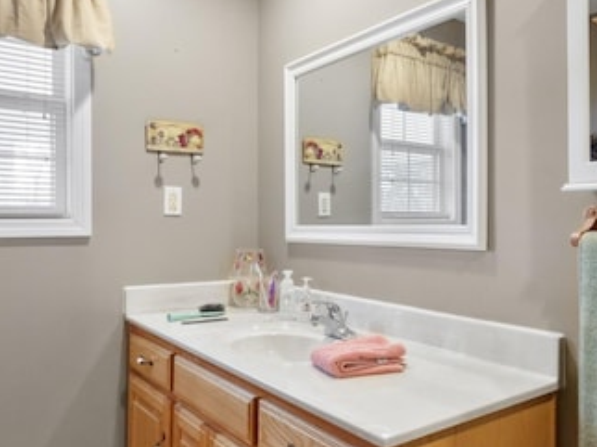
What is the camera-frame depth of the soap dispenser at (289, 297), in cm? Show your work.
Edge pixels: (289, 269), (289, 319)
Physical size parallel to the image plane ≈ 19.9 cm
Size in the image = 319 − 269 = 50 px
Focal length ≈ 550 px
Distance = focal length × physical size / size in the image = 550 × 19.9 / 50 = 218.9 cm
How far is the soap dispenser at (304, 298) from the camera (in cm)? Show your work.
Edge pixels: (304, 276), (304, 321)
Physical size parallel to the image plane ≈ 17.5 cm
Size in the image = 321 − 276 = 45 px
Distance = focal length × physical size / size in the image = 550 × 17.5 / 45 = 213.9 cm
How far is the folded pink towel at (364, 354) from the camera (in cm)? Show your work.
Edge pixels: (310, 361), (405, 351)
Physical size parallel to the image plane ≈ 24.5 cm
Size in the image = √((405 − 310)² + (361 − 351)²) = 96 px
Distance = focal length × physical size / size in the image = 550 × 24.5 / 96 = 140.4 cm
